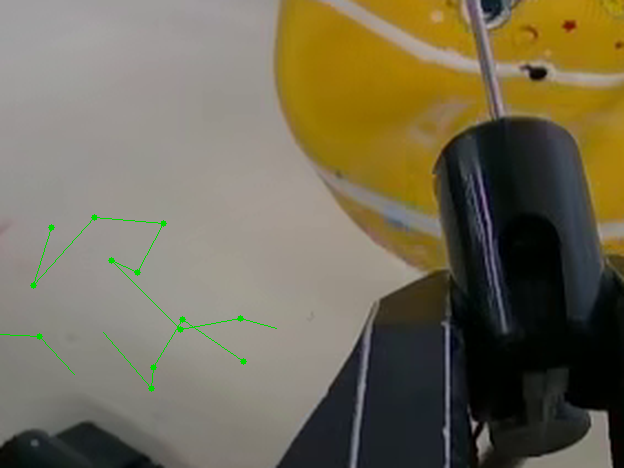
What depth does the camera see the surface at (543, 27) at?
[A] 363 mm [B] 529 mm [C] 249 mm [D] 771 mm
C
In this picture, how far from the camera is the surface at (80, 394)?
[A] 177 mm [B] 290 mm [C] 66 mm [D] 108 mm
B
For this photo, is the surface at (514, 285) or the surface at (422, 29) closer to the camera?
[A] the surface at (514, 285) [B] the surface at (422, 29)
A
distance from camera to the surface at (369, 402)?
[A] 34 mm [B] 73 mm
B
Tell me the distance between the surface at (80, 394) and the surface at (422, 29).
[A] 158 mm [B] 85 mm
A
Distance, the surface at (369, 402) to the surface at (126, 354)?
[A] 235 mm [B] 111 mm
A
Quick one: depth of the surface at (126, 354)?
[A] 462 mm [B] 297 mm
B
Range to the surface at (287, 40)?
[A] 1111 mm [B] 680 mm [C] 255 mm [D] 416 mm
C
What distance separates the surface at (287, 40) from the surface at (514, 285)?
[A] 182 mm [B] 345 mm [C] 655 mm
A
